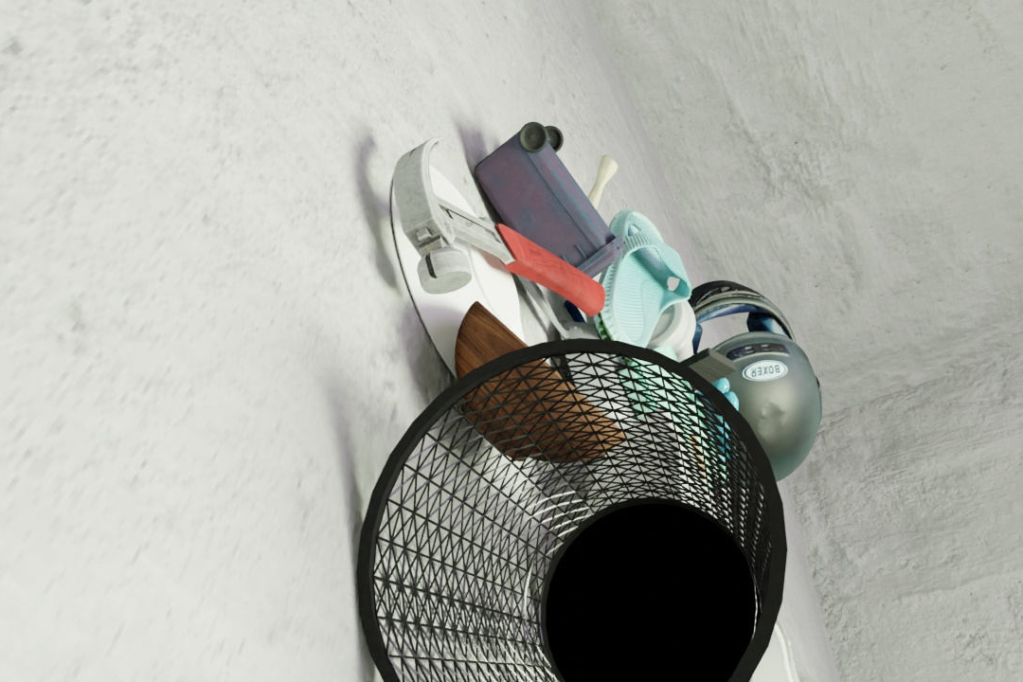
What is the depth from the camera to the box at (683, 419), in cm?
101.4
